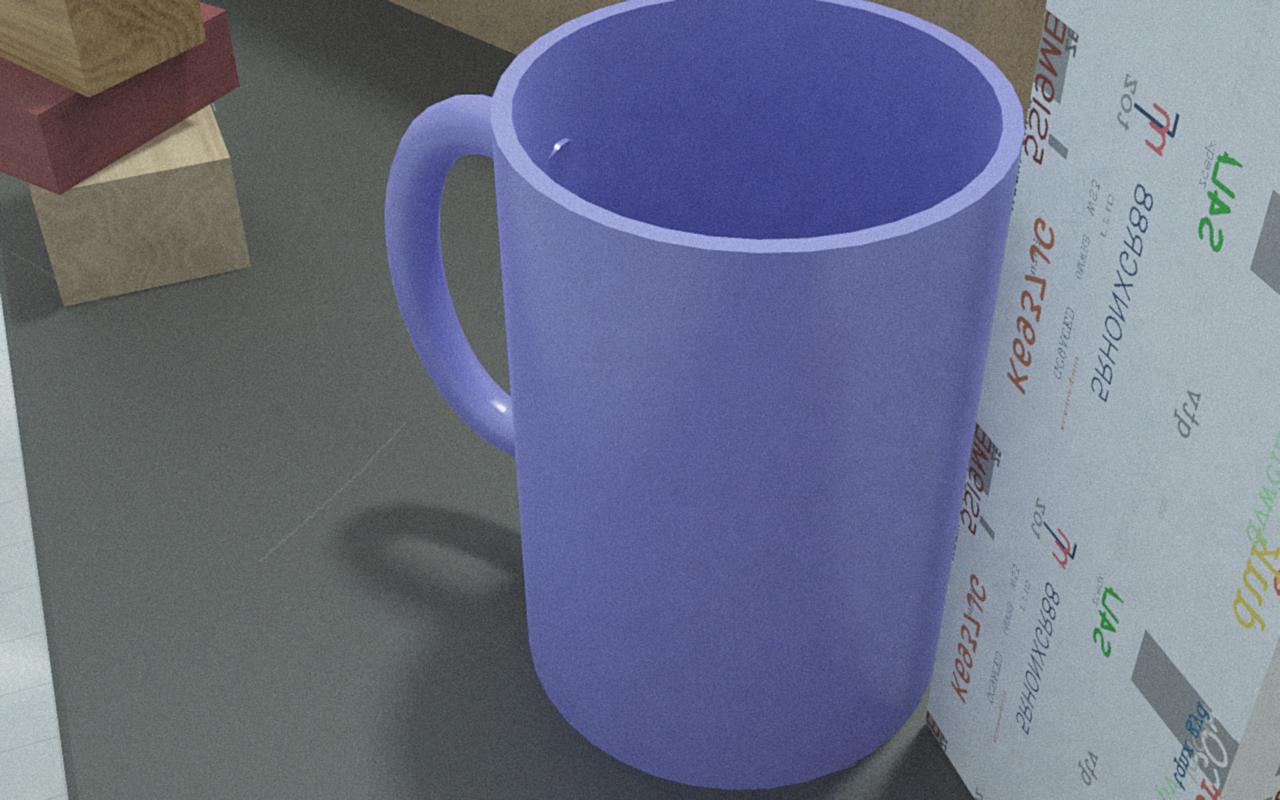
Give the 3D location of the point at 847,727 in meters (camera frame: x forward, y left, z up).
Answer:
(0.274, -0.036, -0.056)

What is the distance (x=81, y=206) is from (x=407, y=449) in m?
0.102

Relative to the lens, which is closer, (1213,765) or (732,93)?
(1213,765)

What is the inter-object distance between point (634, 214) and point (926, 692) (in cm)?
10.3

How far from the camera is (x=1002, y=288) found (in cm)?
22.6

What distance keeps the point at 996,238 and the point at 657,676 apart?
0.299 ft

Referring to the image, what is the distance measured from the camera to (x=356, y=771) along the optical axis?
0.282m

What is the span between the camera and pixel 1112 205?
196 mm

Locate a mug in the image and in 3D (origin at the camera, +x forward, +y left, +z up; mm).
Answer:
(729, 374), at (220, -12, 4)

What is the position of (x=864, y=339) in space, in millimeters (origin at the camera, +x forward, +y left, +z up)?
(218, -31, 8)

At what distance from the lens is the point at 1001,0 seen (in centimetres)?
37.7

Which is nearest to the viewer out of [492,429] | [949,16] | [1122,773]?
[1122,773]

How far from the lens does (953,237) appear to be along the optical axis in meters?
0.216

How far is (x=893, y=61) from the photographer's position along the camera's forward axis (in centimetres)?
26.2

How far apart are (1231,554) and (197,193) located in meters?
0.272

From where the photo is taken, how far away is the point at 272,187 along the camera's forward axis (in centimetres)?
43.1

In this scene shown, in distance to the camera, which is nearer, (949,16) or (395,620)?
(395,620)

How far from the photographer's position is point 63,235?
1.240ft
